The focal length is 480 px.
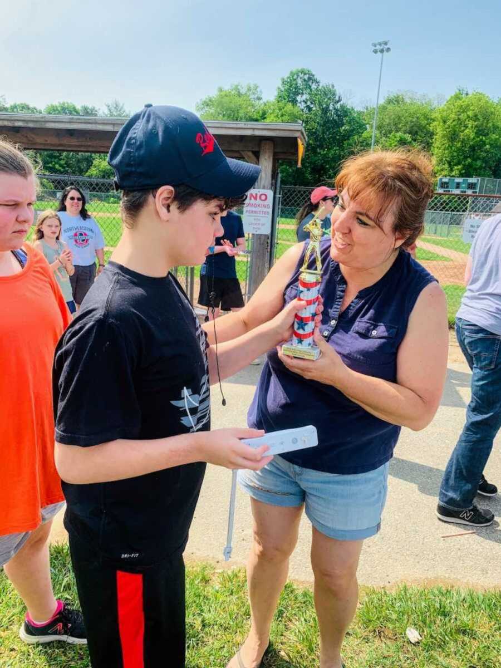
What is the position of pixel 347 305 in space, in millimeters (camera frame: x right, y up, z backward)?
(351, 104, -1734)

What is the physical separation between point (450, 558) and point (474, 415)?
33.5 inches

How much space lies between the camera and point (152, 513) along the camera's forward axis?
132 centimetres

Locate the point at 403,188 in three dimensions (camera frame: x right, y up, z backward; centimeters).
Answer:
(51, 48, -160)

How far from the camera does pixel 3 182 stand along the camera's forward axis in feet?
4.83

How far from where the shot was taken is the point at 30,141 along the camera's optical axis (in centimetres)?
768

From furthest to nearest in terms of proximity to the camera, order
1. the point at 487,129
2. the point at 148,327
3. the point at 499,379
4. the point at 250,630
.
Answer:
the point at 487,129 > the point at 499,379 > the point at 250,630 > the point at 148,327

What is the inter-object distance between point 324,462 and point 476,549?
5.84ft

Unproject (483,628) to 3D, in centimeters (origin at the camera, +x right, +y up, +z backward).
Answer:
(108, -137, -223)

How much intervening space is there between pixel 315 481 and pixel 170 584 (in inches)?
24.7

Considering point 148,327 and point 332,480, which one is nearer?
point 148,327

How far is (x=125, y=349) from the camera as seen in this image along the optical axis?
1100 mm

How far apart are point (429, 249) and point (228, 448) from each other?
71.8ft

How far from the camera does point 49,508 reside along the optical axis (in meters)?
1.80

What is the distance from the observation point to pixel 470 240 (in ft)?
25.4

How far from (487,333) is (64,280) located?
4.61 metres

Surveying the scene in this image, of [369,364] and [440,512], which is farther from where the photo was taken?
[440,512]

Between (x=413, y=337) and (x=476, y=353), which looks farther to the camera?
(x=476, y=353)

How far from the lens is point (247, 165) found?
1383mm

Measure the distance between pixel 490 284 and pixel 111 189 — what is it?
1341cm

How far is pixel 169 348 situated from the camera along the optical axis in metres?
1.20

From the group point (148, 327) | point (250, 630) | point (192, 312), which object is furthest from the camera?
point (250, 630)

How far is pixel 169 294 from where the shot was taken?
4.19ft
